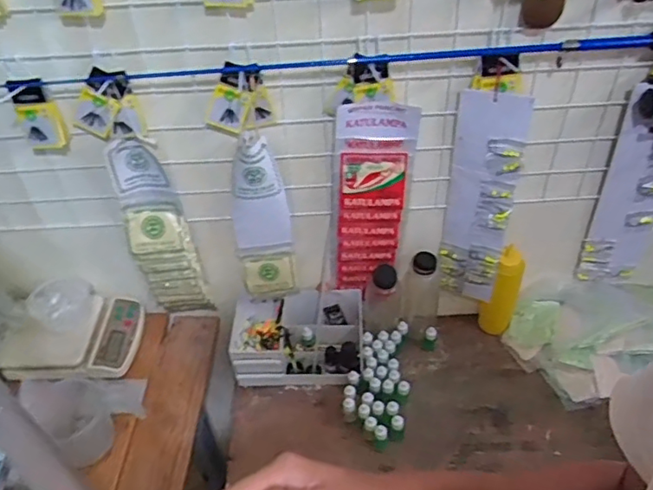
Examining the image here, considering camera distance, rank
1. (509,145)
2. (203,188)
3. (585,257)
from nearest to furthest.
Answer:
(509,145) < (203,188) < (585,257)

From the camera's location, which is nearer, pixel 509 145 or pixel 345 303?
pixel 509 145

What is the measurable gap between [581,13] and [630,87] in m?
0.135

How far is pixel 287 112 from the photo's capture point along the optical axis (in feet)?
2.614

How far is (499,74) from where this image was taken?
739 mm

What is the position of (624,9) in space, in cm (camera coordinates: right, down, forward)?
(35.7, -28.1, 68.6)

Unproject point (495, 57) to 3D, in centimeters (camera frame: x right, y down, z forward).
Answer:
(21.0, -23.3, 71.2)

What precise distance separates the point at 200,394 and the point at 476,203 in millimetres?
545

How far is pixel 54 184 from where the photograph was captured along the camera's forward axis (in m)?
0.884

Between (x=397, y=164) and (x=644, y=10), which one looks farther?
(x=397, y=164)

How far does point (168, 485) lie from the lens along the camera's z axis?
83.3 cm

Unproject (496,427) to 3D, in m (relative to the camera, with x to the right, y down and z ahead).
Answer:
(0.282, 0.302, 0.949)

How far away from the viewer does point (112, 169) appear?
84.4cm

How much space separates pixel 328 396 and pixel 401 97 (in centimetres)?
52.4

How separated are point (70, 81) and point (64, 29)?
65mm

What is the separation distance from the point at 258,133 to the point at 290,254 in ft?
0.768

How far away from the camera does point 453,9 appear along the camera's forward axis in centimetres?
70.3

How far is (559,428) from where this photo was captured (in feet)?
3.072

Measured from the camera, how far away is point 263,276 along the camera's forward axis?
0.983 meters

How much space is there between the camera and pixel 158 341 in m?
1.025

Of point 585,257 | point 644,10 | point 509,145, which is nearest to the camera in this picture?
point 644,10

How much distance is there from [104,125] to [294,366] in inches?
20.26
